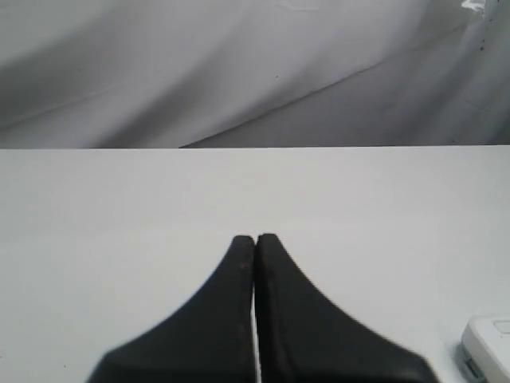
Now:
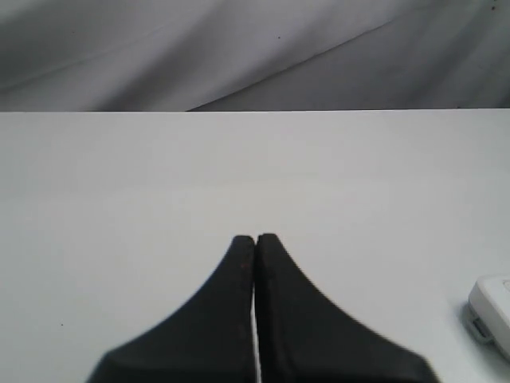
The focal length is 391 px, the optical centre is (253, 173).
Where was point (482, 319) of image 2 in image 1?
[474, 359]
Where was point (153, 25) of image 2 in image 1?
[155, 65]
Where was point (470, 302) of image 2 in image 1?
[463, 343]
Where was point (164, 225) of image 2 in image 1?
[162, 262]
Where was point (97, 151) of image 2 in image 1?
[98, 187]
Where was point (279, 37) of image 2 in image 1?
[276, 77]
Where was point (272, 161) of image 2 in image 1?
[269, 198]
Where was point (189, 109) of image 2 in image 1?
[186, 145]
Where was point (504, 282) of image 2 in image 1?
[495, 322]
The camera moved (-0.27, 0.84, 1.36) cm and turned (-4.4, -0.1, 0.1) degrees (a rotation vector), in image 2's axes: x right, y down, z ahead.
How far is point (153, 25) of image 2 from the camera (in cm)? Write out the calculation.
Same point in image 1: (155, 65)
Lens distortion: small
Without the rotation = (155, 65) rotated by (4.4, 0.1, -0.1) degrees = (153, 32)
Parallax in y = 32 − 25 = 7 px, too small to triangulate
Depth by eye ≈ 83.7 cm
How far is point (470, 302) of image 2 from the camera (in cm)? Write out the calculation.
Same point in image 1: (463, 343)
Lens distortion: small
Without the rotation = (463, 343) rotated by (4.4, 0.1, -0.1) degrees = (458, 308)
Parallax in x = 458 − 470 = -12 px
Pixels from centre = 458 − 253 = 205 px
Depth = (focal length × move right − pixels from centre × move ahead) / parallax = (391 × (-0.27) − 205 × 1.36) / (-12) = (-105.57 − 278.8) / (-12) = -384.37 / (-12) = 32.0 cm
